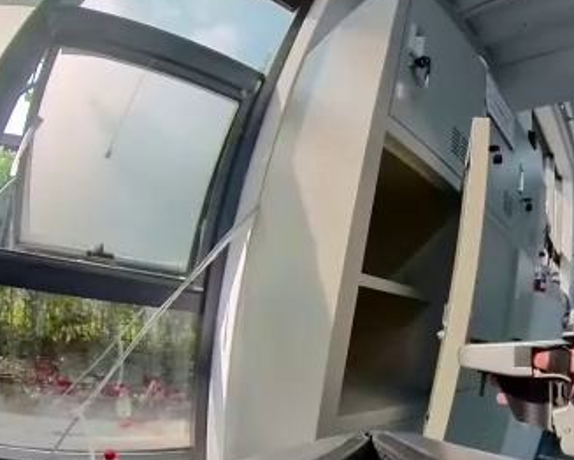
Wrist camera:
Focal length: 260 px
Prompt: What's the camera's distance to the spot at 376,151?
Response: The spot at 376,151 is at a depth of 36.7 centimetres.

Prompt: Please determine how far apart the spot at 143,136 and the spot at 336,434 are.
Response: The spot at 143,136 and the spot at 336,434 sit about 108.3 centimetres from each other.

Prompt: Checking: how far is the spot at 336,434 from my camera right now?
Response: The spot at 336,434 has a depth from the camera of 27.8 centimetres.

